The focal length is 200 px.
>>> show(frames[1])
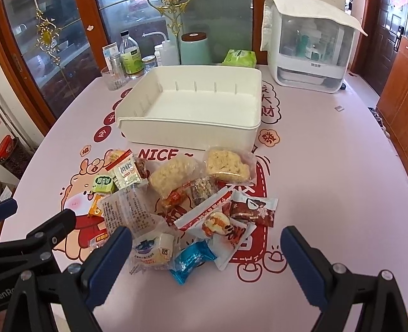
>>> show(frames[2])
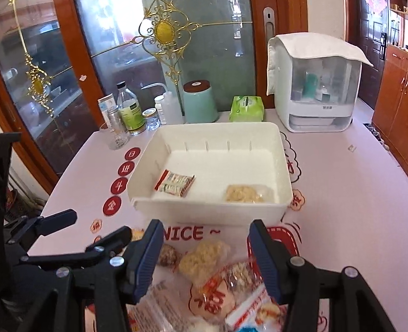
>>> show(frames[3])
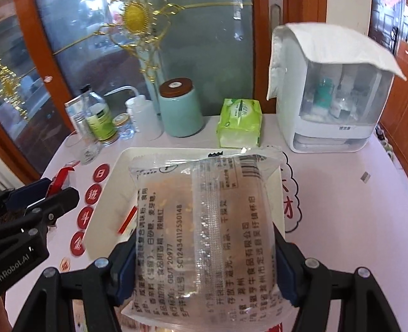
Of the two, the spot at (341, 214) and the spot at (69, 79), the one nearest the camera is the spot at (341, 214).
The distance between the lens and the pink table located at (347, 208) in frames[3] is 32.6 cm.
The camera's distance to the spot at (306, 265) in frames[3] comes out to 6.5 cm.
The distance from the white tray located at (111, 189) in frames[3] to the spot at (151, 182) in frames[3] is 29.3 cm.
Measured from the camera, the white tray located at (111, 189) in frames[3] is 34.9 cm away.
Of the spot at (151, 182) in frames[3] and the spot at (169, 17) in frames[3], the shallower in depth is the spot at (151, 182) in frames[3].
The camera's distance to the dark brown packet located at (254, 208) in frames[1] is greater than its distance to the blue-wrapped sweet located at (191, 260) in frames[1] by 5.4 cm.
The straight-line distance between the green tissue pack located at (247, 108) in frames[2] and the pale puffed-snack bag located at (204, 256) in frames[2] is 43.0 cm.
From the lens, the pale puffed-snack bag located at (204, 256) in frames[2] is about 30.2 cm away.
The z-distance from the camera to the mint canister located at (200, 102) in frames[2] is 58.9 cm.
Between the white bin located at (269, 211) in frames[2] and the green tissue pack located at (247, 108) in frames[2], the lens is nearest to the white bin.
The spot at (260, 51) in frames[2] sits 55.8 cm from the camera.
